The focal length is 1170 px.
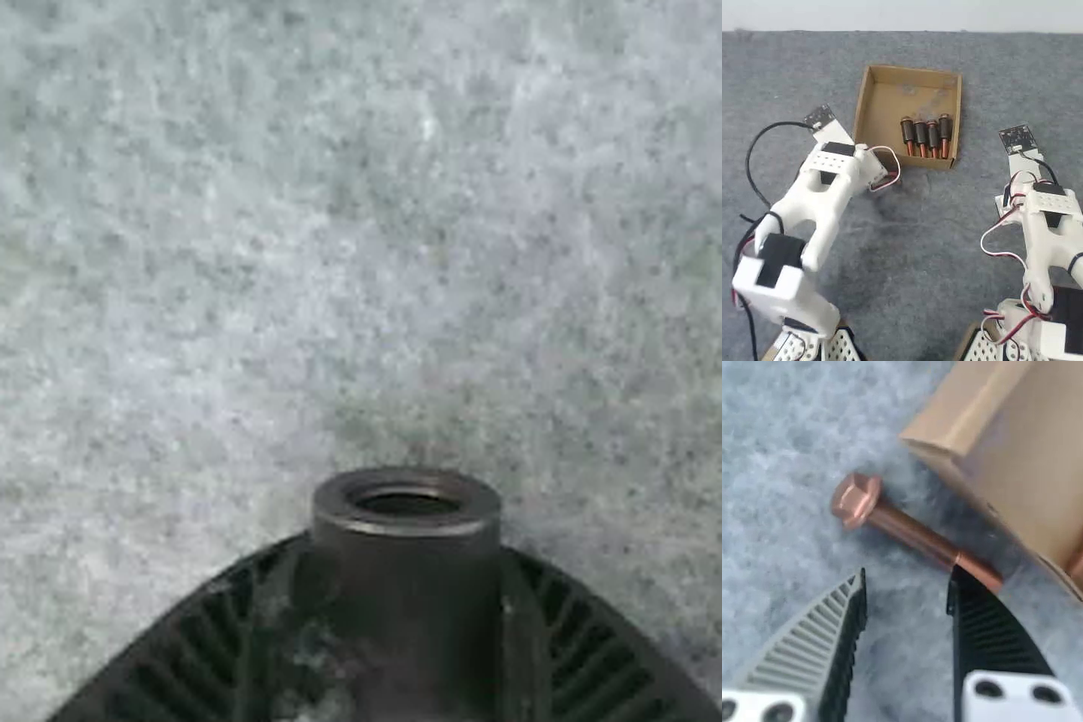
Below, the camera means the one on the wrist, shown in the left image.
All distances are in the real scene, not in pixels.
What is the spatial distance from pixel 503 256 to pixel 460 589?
3.7 centimetres

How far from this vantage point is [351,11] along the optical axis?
4.77 inches

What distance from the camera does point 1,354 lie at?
127 mm

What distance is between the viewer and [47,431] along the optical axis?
0.128 metres

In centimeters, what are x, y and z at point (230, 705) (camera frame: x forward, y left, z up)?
(10.1, 1.1, -3.0)

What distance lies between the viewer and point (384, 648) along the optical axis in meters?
0.110

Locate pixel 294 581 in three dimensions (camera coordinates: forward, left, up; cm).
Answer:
(11.3, 0.6, -2.1)

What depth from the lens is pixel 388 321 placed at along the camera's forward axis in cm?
12.6

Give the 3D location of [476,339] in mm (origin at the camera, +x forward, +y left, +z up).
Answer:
(127, -13, 2)

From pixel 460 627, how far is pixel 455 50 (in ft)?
0.193

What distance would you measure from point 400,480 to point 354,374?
1.3cm

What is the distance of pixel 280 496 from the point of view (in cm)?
12.9

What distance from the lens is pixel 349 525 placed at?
109 millimetres

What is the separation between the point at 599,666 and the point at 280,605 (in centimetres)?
3.0

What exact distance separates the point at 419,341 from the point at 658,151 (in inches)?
1.29

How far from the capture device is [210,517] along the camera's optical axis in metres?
0.129

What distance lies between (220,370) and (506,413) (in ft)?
0.103

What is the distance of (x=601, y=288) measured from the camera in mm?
126
